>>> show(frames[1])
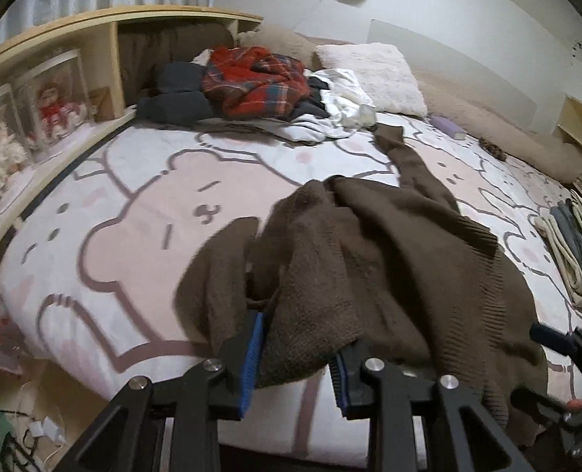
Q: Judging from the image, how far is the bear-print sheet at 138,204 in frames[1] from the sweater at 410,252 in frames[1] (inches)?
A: roughly 12.2 inches
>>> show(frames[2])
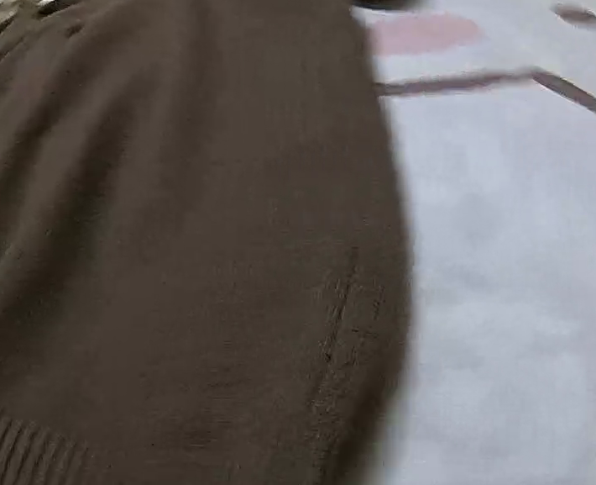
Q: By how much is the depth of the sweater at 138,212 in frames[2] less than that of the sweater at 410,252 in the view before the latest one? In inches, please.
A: 1.1 inches
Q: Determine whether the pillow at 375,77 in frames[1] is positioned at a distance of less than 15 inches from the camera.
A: no
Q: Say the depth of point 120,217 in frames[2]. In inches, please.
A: roughly 7.0 inches
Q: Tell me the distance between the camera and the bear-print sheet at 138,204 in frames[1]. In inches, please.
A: roughly 10.6 inches
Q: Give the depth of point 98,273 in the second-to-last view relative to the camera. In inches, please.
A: roughly 7.5 inches
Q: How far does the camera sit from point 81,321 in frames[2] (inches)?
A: roughly 5.9 inches
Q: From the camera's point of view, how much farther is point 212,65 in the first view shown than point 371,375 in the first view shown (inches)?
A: roughly 19.6 inches
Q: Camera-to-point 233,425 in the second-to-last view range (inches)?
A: roughly 5.3 inches
